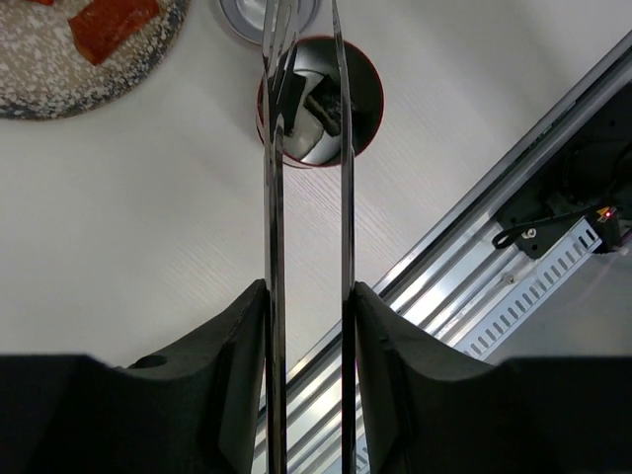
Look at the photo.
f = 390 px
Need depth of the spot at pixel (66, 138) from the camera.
321 millimetres.

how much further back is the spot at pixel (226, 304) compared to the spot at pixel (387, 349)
286 millimetres.

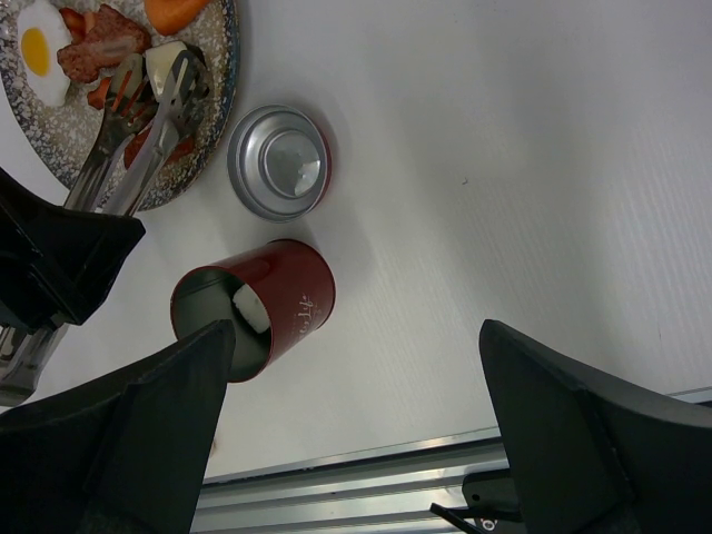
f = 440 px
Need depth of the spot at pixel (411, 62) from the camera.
303 millimetres.

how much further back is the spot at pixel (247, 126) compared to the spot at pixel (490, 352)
200 millimetres.

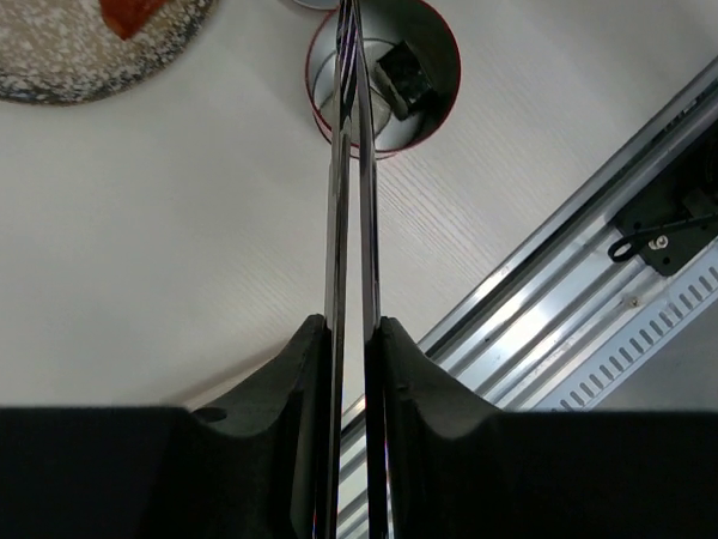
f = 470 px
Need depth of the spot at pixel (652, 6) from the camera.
343 millimetres.

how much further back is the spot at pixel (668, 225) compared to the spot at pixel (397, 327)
230 millimetres.

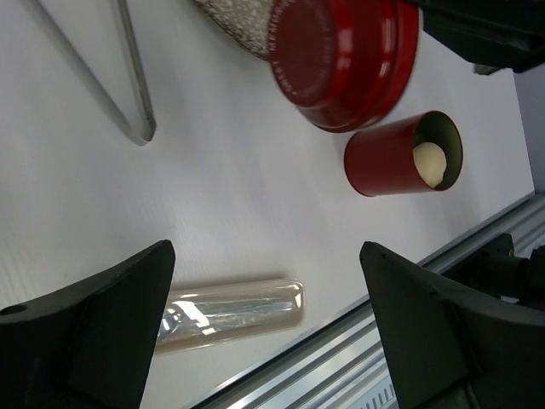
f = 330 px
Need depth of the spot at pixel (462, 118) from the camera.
529 millimetres.

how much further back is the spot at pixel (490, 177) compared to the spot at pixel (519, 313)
492 millimetres.

